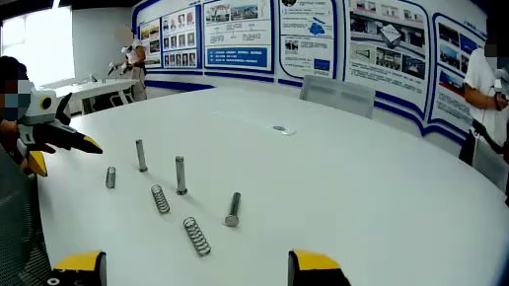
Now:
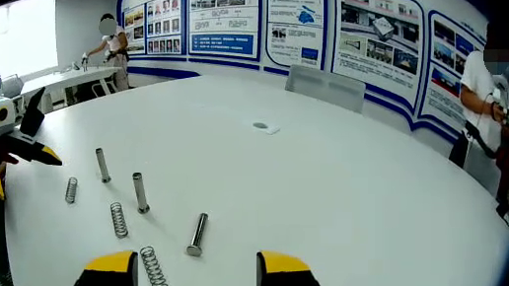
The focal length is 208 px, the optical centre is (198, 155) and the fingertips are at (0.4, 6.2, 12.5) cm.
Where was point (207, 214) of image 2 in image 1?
[240, 194]
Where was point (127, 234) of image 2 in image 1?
[169, 210]
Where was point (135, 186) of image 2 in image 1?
[176, 170]
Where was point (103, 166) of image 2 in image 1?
[141, 156]
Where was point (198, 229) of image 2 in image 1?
[234, 203]
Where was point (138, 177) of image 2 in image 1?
[180, 160]
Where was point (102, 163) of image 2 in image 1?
[141, 153]
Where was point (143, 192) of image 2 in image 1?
[183, 177]
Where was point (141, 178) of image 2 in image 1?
[182, 162]
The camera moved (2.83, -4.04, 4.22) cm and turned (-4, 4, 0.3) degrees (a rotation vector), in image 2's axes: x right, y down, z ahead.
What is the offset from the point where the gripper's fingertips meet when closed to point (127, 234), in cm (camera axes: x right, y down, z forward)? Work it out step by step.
In image 1: (169, 210)
Lens distortion: too large to triangulate
Estimated depth ≈ 23.3 cm
Right of the camera ≈ -8.7 cm
Down from the camera ≈ 9.7 cm
Offset = (right, down, depth) - fingertips = (-8.7, 9.7, 23.3) - (0.4, 6.2, 12.5) = (-9.1, 3.5, 10.8) cm
Would closing now pinch that exact spot? no
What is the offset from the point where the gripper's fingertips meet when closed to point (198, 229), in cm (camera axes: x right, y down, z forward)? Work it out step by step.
In image 1: (234, 203)
Lens distortion: small
With the camera's turn undone = (234, 203) rotated by (4, -4, -0.3) degrees = (219, 187)
Disparity in y = 187 - 229 = -42 px
Pixels from centre = 187 - 155 = 32 px
Depth = (focal length · move down - pixels from centre · move ahead) / disparity = (208 · (-4.04) - 32 · 4.22) / (-42) = (-840.32 - 135.04) / (-42) = -975.36 / (-42) = 23.2 cm
Right of the camera ≈ 0.0 cm
Down from the camera ≈ 8.6 cm
Offset = (right, down, depth) - fingertips = (0.0, 8.6, 23.2) - (0.4, 6.2, 12.5) = (-0.4, 2.4, 10.7) cm
Would closing now pinch that exact spot? no
